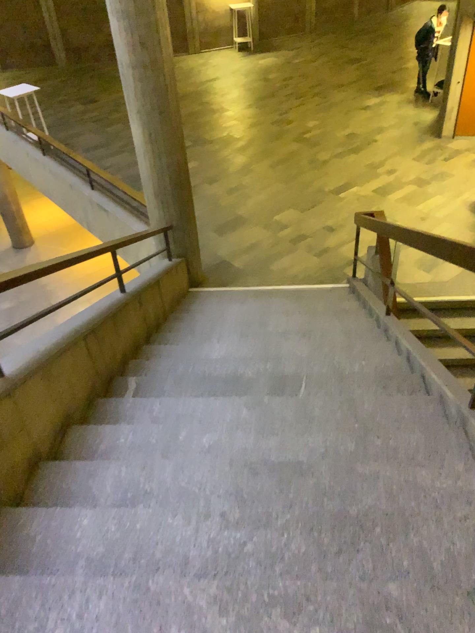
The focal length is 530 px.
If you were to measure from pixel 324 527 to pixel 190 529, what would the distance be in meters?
0.48

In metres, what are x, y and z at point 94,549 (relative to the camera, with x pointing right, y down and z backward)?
(-0.49, 0.82, -1.79)

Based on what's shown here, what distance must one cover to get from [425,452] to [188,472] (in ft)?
3.50

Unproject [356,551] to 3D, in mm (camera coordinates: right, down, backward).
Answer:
(397, 800, -1740)

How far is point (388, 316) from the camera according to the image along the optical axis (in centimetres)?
430

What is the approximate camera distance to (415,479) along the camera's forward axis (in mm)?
2172

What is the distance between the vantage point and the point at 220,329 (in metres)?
4.54

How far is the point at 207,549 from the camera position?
5.78 ft

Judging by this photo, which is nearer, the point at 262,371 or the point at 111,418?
the point at 111,418

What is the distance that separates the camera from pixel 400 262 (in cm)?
441

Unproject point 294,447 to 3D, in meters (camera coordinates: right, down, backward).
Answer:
(0.27, 0.64, -2.43)

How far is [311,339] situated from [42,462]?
236cm

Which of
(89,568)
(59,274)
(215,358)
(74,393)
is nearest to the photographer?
(89,568)

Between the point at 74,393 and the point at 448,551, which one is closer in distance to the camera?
the point at 448,551

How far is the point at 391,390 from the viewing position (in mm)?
3033

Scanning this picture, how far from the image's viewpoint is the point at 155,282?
185 inches

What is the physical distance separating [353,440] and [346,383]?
0.73 metres

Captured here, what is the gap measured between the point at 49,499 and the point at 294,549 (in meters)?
1.02

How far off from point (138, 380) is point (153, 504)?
4.72 feet

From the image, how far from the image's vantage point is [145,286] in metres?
4.42

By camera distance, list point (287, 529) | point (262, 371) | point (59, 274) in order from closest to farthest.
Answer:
point (287, 529)
point (59, 274)
point (262, 371)

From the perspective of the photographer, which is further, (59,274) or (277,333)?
(277,333)

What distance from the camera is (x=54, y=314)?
9.70 ft
